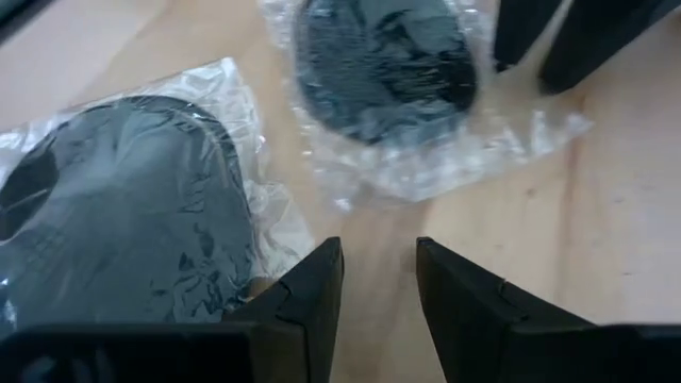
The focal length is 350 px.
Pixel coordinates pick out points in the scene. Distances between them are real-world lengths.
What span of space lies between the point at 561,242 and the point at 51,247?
0.557ft

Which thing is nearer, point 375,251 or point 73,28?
point 375,251

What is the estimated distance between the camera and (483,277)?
77mm

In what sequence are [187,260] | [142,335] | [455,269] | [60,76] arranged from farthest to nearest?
1. [60,76]
2. [187,260]
3. [455,269]
4. [142,335]

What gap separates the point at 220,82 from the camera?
0.451 ft

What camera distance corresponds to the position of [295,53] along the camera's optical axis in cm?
14.6

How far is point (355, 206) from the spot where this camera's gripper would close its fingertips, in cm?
2.1

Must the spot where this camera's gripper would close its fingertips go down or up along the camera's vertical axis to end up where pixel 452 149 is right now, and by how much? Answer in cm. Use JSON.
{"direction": "up", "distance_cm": 3.6}

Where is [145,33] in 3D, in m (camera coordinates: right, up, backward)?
(-0.083, 0.067, -0.143)

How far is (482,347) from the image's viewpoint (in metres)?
0.07

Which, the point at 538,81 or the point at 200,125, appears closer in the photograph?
the point at 200,125

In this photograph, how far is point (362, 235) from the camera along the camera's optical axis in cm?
12.1

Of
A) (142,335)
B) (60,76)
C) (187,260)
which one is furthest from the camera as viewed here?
(60,76)

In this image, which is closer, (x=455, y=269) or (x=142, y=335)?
(x=142, y=335)

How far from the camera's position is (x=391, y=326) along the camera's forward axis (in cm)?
11.3

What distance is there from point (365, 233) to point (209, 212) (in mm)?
54

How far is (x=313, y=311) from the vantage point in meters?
0.06

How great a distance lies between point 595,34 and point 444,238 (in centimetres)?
10.2

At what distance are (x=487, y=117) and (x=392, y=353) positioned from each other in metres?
0.10

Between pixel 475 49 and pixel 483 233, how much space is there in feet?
0.28

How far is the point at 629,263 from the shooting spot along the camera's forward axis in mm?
122

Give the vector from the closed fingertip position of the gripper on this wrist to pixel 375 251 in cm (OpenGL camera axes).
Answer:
(0.1, -0.1, -1.0)

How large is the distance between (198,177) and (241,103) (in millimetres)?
35

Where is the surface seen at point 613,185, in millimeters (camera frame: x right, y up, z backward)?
(105, 3, -132)

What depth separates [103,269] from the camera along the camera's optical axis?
0.347 feet

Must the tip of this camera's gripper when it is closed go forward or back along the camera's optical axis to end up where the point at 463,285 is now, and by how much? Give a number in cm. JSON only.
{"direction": "back", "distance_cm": 3.7}

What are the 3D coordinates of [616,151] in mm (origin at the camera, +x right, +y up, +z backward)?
(110, 17, -137)
